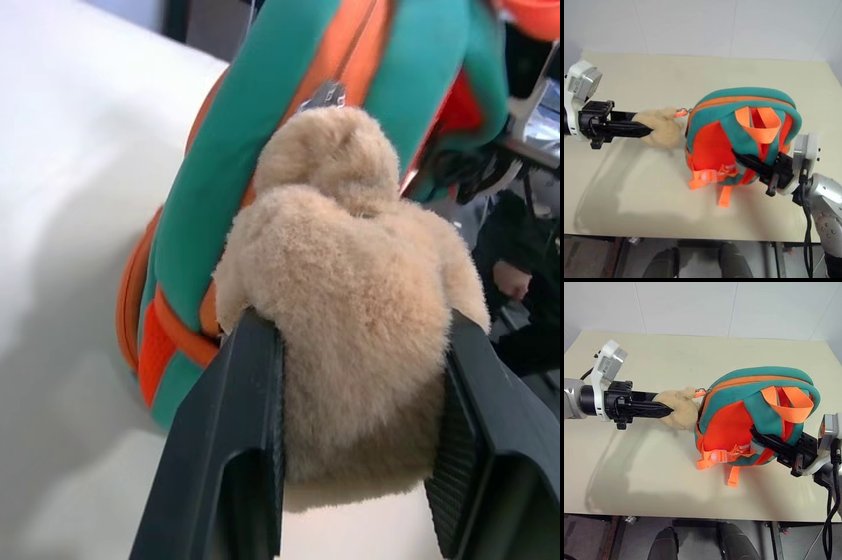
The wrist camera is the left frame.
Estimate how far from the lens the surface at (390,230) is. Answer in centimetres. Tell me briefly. Somewhere near 7.6 cm.
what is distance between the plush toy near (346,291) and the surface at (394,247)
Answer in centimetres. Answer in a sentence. It comes to 1.1 cm.
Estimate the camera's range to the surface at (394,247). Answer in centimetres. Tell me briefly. Roughly 7.1 cm.
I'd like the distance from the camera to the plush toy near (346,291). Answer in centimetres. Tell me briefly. Maybe 6.8 cm.
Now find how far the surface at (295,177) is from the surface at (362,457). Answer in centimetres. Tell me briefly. Around 5.8 cm.
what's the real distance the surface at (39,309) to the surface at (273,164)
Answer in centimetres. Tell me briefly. ~24.7 cm
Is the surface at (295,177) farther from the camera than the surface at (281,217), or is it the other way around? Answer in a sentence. It's the surface at (295,177).
